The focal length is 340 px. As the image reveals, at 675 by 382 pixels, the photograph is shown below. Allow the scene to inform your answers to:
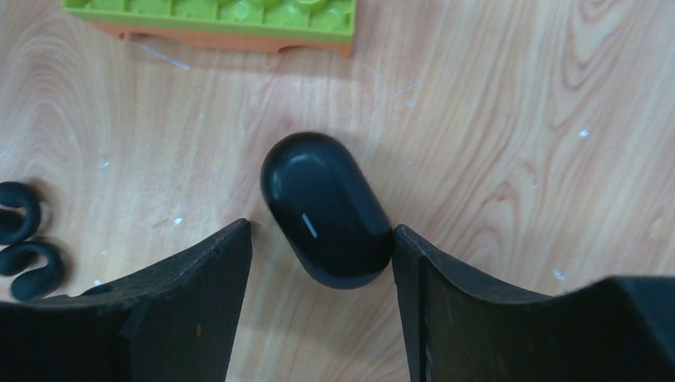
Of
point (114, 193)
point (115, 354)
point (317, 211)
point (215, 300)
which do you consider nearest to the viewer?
point (115, 354)

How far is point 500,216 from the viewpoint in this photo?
152 mm

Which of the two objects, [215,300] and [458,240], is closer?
[215,300]

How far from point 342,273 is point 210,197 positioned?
6.7cm

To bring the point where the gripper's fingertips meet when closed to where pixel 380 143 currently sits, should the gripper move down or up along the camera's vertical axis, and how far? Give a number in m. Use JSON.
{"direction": "up", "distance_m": 0.038}

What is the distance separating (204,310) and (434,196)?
0.338 ft

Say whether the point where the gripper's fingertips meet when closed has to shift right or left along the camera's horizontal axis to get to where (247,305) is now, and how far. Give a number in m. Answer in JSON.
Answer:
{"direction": "left", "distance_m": 0.034}

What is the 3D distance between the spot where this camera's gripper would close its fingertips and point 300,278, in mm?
25

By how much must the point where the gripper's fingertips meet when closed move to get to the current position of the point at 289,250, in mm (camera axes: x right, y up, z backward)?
(-14, -9, -4)

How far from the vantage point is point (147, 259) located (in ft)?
0.505

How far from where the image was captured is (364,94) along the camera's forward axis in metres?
0.147

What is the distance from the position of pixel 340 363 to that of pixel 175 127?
0.427 ft

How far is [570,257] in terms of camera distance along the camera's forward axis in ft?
0.505

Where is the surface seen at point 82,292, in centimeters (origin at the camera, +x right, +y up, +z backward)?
(-11.5, -4.7, -15.5)

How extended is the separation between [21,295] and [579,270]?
24.4 cm

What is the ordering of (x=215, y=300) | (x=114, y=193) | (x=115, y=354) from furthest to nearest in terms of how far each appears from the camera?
(x=114, y=193) → (x=215, y=300) → (x=115, y=354)

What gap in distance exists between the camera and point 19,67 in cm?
14.6

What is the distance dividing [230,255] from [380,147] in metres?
0.076

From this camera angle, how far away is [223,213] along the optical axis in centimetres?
15.2

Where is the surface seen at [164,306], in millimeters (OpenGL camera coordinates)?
(-37, -26, -74)

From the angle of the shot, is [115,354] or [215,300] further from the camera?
[215,300]

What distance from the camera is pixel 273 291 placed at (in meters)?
0.155

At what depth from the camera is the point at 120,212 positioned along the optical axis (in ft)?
0.498

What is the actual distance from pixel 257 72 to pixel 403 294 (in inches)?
4.24

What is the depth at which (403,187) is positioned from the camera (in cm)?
15.1

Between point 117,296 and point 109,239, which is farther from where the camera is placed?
point 109,239

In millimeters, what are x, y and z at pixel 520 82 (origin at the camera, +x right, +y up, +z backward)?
(81, 46, -147)
